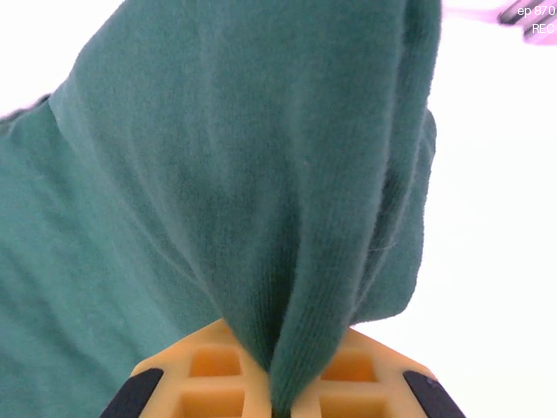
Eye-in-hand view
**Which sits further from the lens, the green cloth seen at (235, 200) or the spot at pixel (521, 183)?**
The spot at pixel (521, 183).

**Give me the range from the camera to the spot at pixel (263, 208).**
6.9 cm.

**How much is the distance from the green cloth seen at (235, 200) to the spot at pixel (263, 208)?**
0.8 cm.

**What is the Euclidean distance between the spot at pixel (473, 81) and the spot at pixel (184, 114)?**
32.6 cm.

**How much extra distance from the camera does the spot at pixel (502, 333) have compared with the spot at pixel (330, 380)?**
24.1 cm.

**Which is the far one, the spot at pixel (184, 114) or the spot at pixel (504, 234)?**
The spot at pixel (504, 234).

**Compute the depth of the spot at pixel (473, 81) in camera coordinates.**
31.7 cm.

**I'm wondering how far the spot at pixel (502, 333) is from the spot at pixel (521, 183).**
13.9 cm.

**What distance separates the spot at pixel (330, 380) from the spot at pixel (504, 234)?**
31.6 cm.

